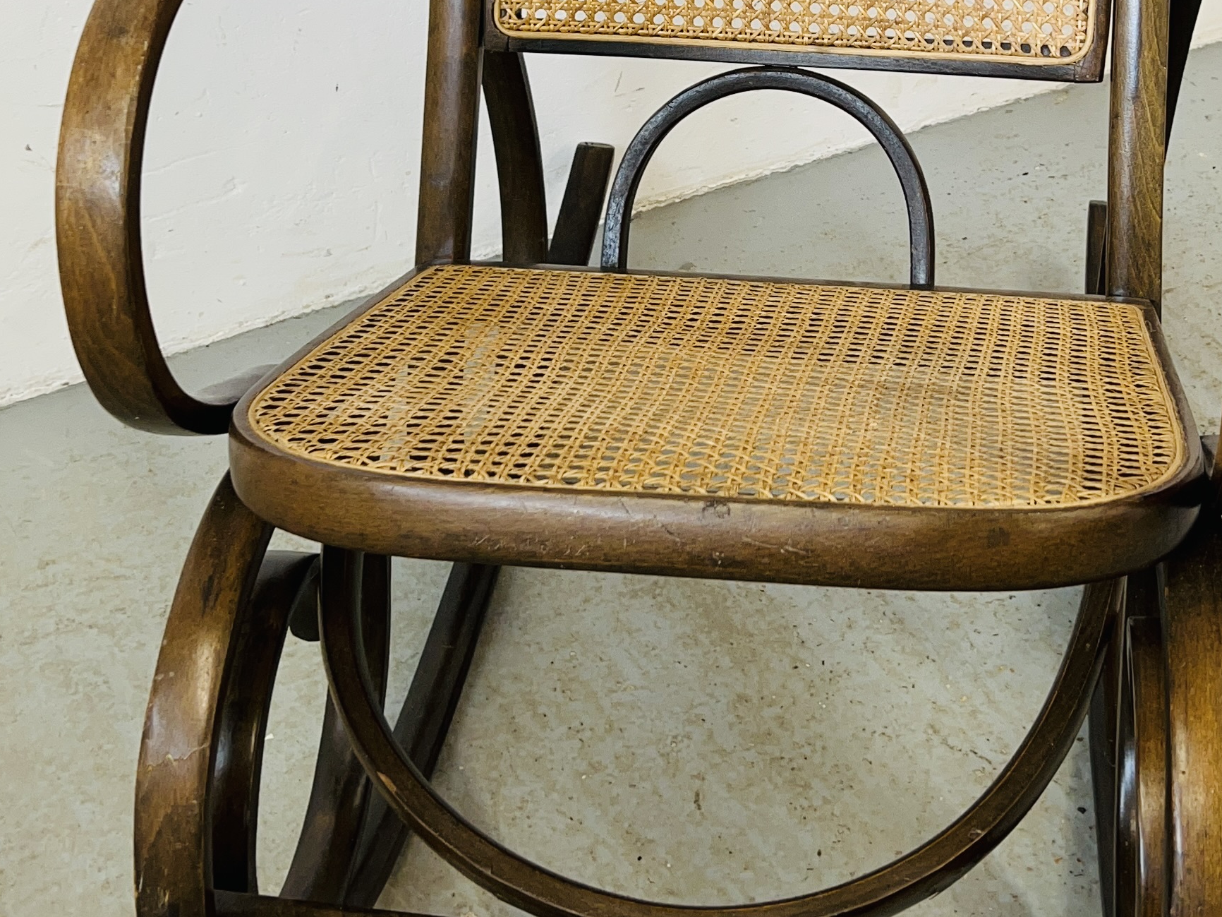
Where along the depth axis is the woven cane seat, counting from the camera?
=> Roughly 1.067 meters
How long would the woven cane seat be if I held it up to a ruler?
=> Roughly 0.433 meters
